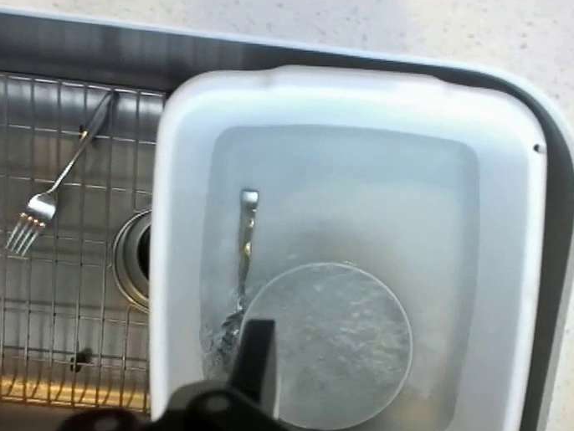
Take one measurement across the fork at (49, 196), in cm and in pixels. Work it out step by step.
True size ≈ 19.5 cm
Edge pixels: (11, 252), (110, 108)
Size in pixels = √((110 - 11)² + (252 - 108)²) = 175 px
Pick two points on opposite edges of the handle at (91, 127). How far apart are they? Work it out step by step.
True size ≈ 12.7 cm
Edge pixels: (53, 191), (114, 91)
Size in pixels = √((114 - 53)² + (191 - 91)²) = 117 px
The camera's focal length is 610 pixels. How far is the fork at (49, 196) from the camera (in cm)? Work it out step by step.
Depth = focal length × true size / size in pixels = 610 × 19.5 / 175 = 68.0 cm
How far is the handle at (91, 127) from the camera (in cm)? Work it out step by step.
Depth = focal length × true size / size in pixels = 610 × 12.7 / 117 = 66.2 cm
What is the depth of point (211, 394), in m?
0.119
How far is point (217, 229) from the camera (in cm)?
64.0
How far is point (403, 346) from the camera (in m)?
0.636
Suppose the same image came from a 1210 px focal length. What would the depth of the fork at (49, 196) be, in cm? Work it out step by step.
Depth = focal length × true size / size in pixels = 1210 × 19.5 / 175 = 134.8 cm
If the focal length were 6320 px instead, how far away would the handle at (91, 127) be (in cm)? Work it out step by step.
Depth = focal length × true size / size in pixels = 6320 × 12.7 / 117 = 686.0 cm
